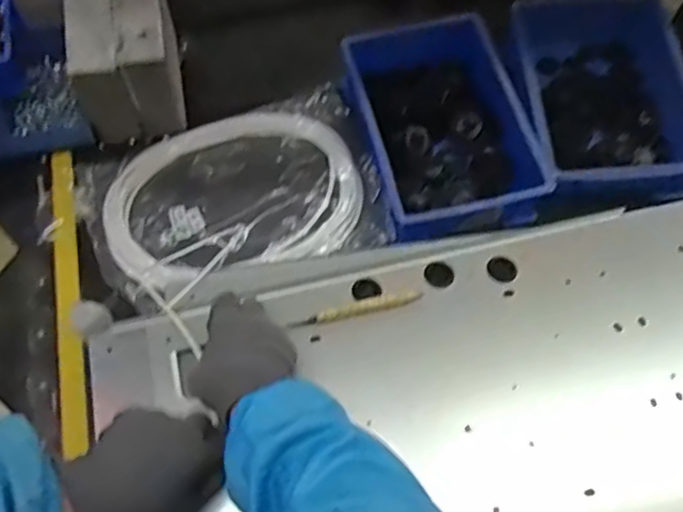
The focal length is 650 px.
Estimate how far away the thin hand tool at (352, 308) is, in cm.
63.1
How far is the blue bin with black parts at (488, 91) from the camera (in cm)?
86.5
